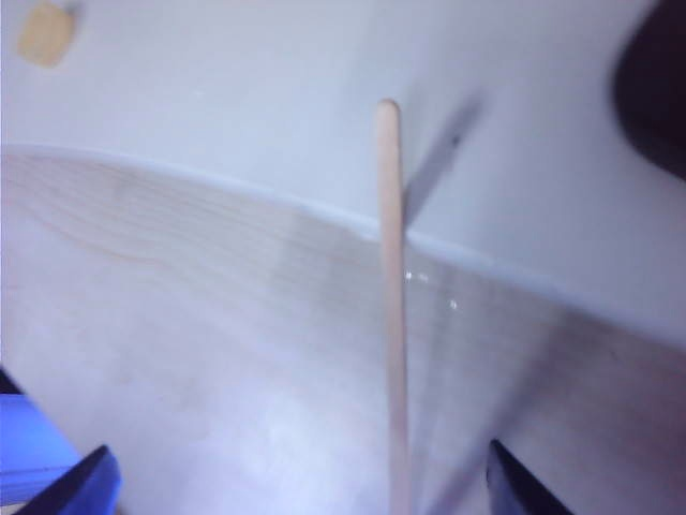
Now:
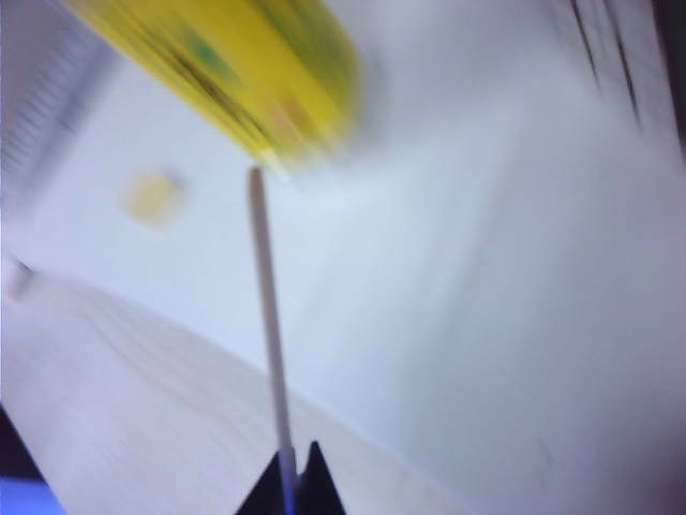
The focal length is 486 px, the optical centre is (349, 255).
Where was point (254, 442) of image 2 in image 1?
[193, 278]
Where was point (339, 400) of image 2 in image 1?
[244, 172]
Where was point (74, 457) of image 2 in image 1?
[24, 337]
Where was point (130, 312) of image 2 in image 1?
[56, 187]
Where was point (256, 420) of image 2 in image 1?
[193, 257]
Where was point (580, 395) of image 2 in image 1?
[495, 75]
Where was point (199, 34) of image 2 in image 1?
out of view
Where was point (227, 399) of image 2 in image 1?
[162, 245]
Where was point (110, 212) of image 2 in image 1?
[5, 67]
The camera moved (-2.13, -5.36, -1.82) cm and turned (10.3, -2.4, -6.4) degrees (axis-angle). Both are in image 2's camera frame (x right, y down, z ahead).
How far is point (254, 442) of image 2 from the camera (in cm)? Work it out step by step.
Same point in image 1: (193, 278)
Lens distortion: small
With the camera's turn undone = (193, 278) rotated by (-10.3, 2.4, 6.4) degrees = (206, 349)
Parallax in y = 349 - 442 = -93 px
Pixels from centre = 349 - 255 = 94 px
Depth = (focal length * move down - pixels from centre * move ahead) / parallax = (486 * (-5.36) - 94 * (-1.82)) / (-93) = (-2604.96 - (-171.08)) / (-93) = -2433.88 / (-93) = 26.2 cm
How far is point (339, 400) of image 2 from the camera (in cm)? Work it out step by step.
Same point in image 1: (244, 172)
Lens distortion: small
With the camera's turn undone = (244, 172) rotated by (-10.3, 2.4, 6.4) degrees = (271, 251)
Parallax in y = 251 - 400 = -149 px
Pixels from centre = 251 - 255 = -4 px
Depth = (focal length * move down - pixels from centre * move ahead) / parallax = (486 * (-5.36) - (-4) * (-1.82)) / (-149) = (-2604.96 - 7.28) / (-149) = -2612.24 / (-149) = 17.5 cm
